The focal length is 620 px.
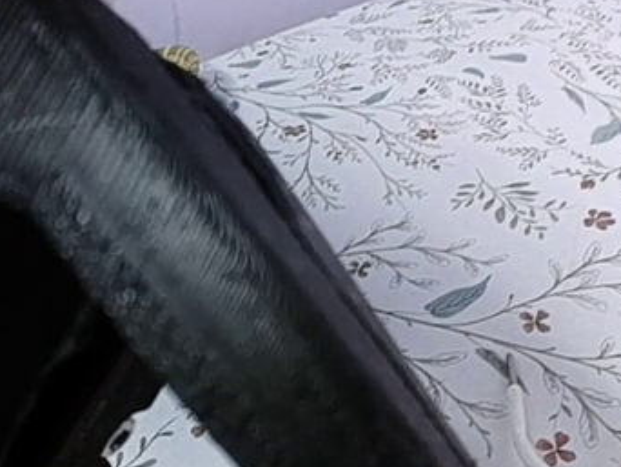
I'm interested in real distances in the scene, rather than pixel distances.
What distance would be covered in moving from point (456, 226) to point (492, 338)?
76mm

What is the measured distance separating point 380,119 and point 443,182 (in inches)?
3.55

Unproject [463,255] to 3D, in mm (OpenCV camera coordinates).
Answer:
(73, 10, 287)

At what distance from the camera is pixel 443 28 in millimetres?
527

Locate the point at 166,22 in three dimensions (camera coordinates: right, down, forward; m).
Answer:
(-0.146, -0.219, 0.602)

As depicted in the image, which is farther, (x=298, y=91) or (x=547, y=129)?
(x=298, y=91)

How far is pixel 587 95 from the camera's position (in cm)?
39.0

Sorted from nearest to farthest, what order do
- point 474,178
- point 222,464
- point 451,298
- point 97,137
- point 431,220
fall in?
point 97,137
point 222,464
point 451,298
point 431,220
point 474,178

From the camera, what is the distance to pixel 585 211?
0.295m

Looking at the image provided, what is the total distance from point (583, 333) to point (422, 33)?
0.357m

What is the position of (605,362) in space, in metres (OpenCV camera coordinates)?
(0.117, 0.049, 0.222)

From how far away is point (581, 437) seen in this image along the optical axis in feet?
0.651

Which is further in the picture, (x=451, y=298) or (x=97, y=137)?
(x=451, y=298)

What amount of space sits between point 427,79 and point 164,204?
43.7cm

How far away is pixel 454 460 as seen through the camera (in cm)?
3.8

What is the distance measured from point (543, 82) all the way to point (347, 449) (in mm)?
432

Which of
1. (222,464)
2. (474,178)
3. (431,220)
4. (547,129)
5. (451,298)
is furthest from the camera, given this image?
(547,129)

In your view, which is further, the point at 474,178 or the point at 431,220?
the point at 474,178

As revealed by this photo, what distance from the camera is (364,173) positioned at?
0.358 metres

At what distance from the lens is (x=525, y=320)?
248 millimetres

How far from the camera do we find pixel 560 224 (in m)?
0.292

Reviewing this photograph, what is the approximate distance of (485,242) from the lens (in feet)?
0.956
